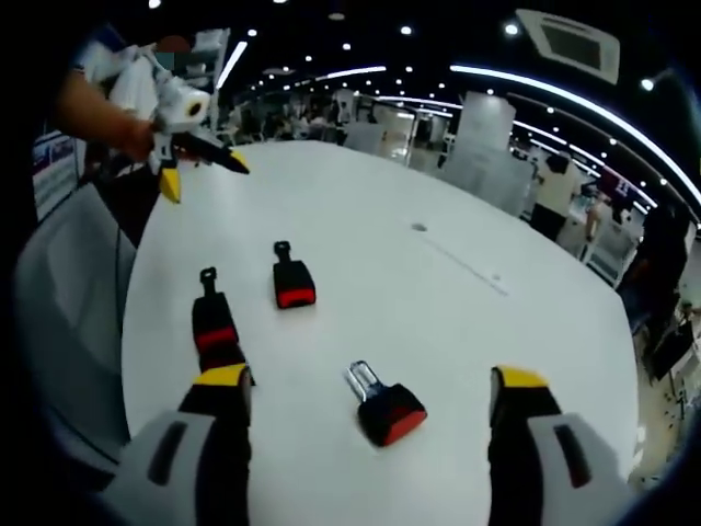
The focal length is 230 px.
[request] What distance separates the spot at pixel (x=192, y=214) from the camera?
[reply] 446 mm
[request] How far away does the spot at pixel (x=521, y=353) sit from the point where this was shot?
[reply] 262 mm
[request] Which is at a greater distance from the camera, the spot at pixel (x=416, y=385) or the spot at pixel (x=287, y=412)?
[reply] The spot at pixel (x=416, y=385)
[request] What's the distance to the spot at pixel (x=198, y=295) from the camera position?
[reply] 264 mm
[request] Not the pixel distance, the real one: how far is the spot at pixel (x=192, y=214) from the spot at pixel (x=198, y=295)?
[reply] 309 mm
[request] At what distance from the camera does the spot at pixel (x=429, y=298) appear?
[reply] 333 mm
[request] how far is it the spot at pixel (x=507, y=166) to the spot at pixel (x=521, y=353)
[reply] 1451 mm
